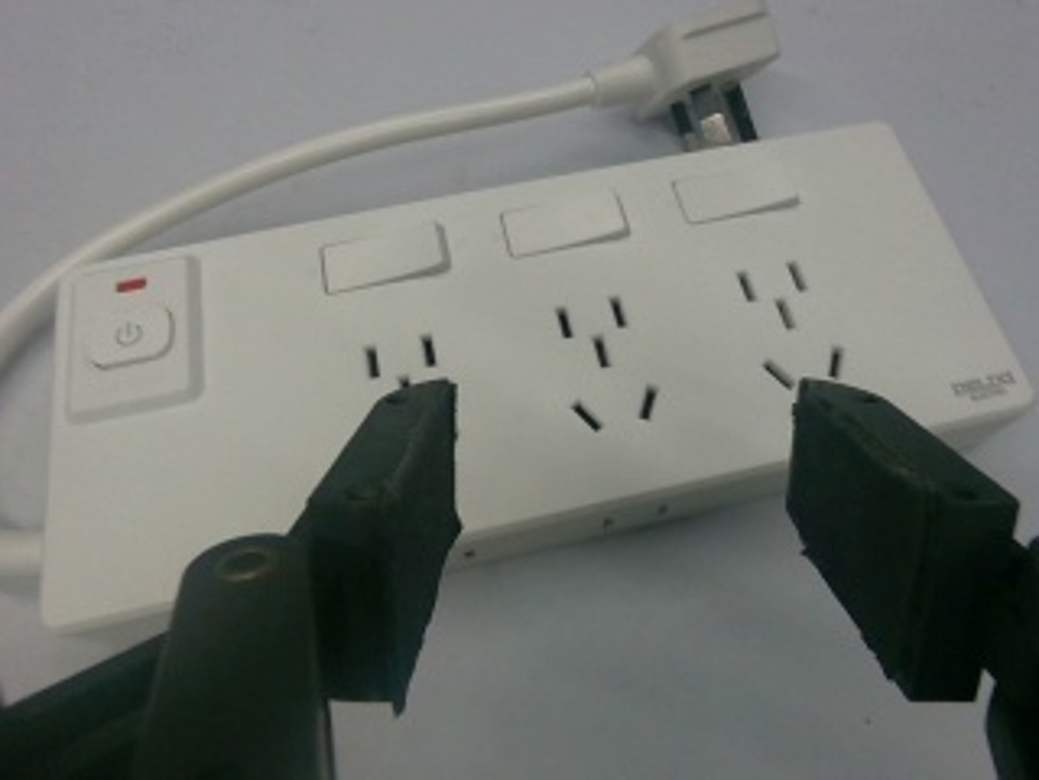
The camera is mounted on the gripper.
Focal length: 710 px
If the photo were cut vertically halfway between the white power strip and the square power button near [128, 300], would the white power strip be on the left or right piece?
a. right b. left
a
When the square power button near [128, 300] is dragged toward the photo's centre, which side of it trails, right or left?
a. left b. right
a
